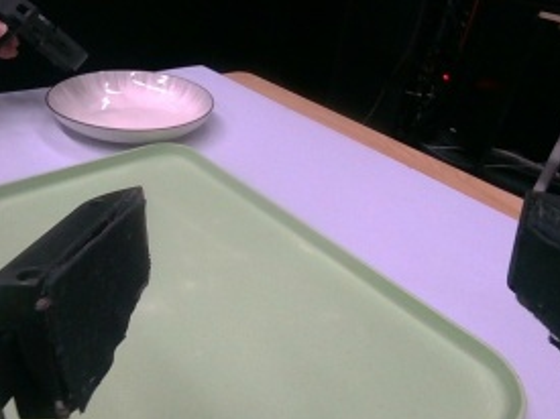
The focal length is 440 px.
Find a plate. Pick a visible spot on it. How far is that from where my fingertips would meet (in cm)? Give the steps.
Where the fingertips would meet: pixel (319, 216), depth ~ 11.2 cm
Plate: pixel (131, 102), depth ~ 56.1 cm
Forward = object depth - fingertip depth = 56.1 - 11.2 = 44.9 cm
Right of the fingertips ~ -20.3 cm
Down from the fingertips ~ -11.8 cm
Distance = sqrt(forward**2 + right**2 + down**2) = sqrt(44.9**2 + (-20.3)**2 + (-11.8)**2) = 50.7 cm
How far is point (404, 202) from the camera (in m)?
0.451
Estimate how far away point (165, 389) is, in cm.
24.2
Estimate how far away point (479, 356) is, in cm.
28.4
